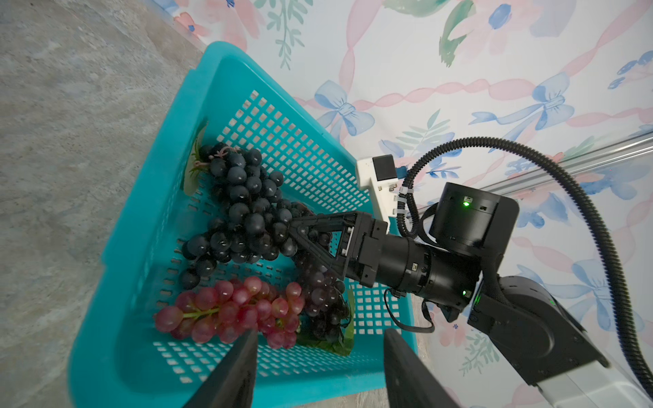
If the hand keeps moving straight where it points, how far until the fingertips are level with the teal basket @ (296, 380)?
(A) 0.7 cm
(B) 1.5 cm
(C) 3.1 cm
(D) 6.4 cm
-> C
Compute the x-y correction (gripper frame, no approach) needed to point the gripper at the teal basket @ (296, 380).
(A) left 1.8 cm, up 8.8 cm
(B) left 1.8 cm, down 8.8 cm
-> B
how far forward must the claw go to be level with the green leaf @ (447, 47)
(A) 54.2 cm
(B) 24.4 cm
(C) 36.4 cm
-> C
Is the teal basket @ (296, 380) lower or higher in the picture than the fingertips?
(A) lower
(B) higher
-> A
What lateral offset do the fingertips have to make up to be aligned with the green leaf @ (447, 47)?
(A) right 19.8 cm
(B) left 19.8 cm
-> A
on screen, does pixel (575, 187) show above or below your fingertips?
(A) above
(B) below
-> A
